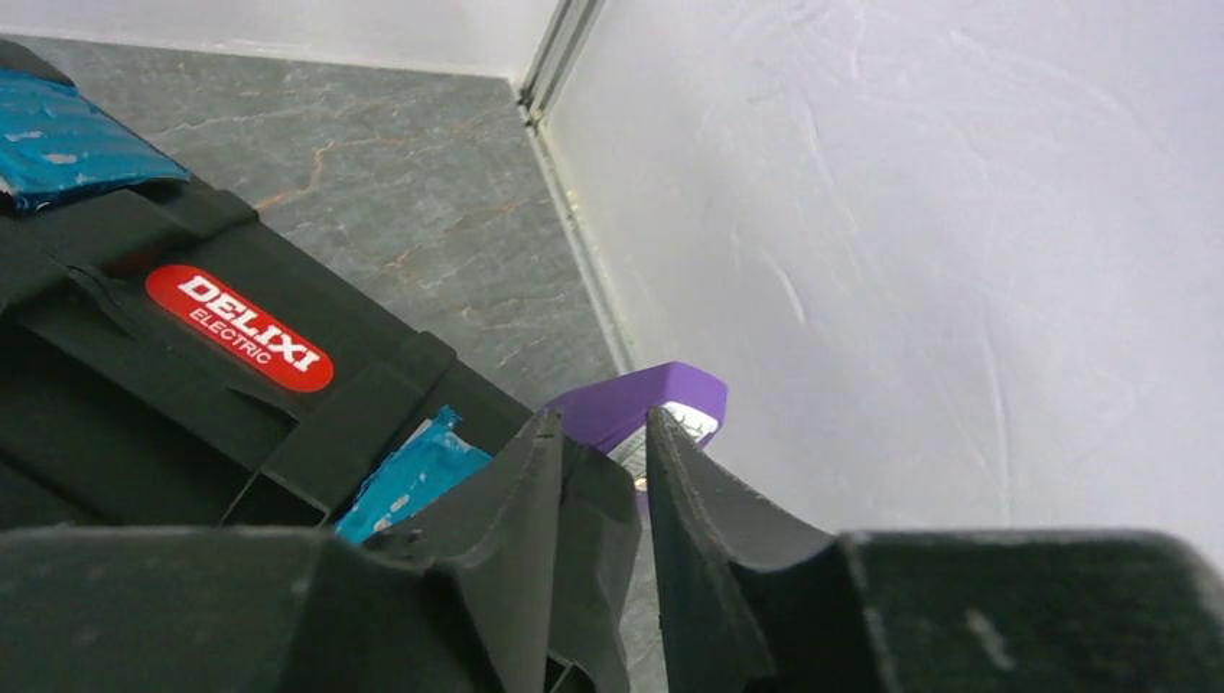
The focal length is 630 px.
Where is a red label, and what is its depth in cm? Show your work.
Pixel: (210, 306)
Edge pixels: (154, 270), (326, 384)
Apparent size = √((326 − 154)² + (384 − 270)²) = 206 px
True size ≈ 7.9 cm
Distance = focal length × true size ÷ apparent size = 630 × 7.9 ÷ 206 = 24.2 cm
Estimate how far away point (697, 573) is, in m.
0.07
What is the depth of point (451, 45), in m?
0.61
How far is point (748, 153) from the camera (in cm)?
47.4
